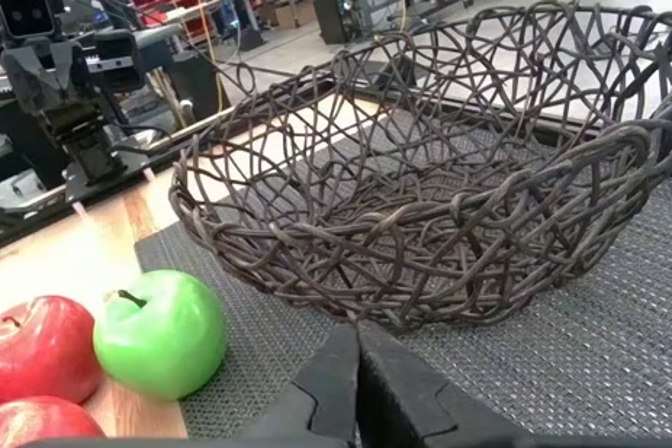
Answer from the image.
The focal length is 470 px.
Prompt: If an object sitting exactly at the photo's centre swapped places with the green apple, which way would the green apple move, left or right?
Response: right

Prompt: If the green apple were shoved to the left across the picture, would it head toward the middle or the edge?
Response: the edge

